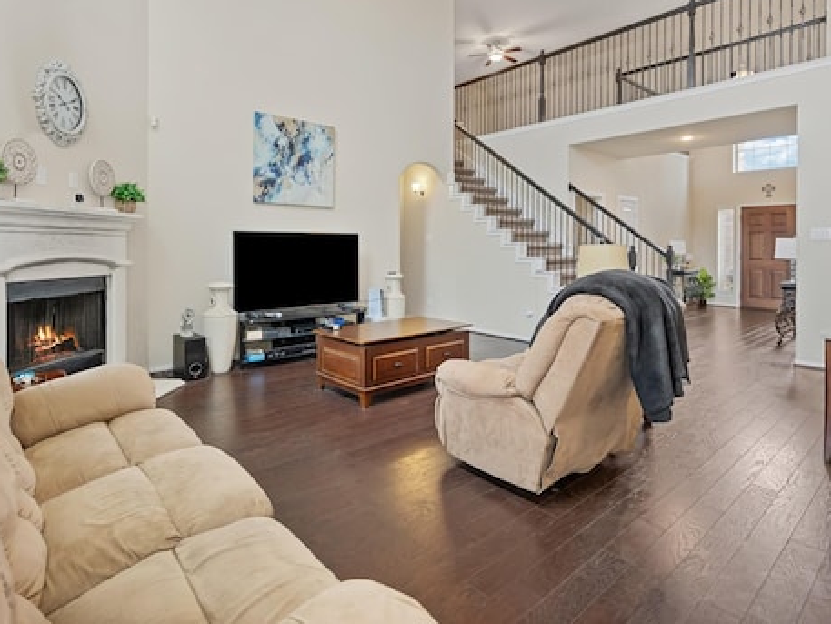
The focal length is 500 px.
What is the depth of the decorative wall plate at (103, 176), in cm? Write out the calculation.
Edge pixels: (101, 159), (101, 197)
Real size ≈ 32.4 cm
Size in the image = 197 − 159 = 38 px
Distance from the camera = focal length × real size / size in the image = 500 × 32.4 / 38 = 426.3 cm
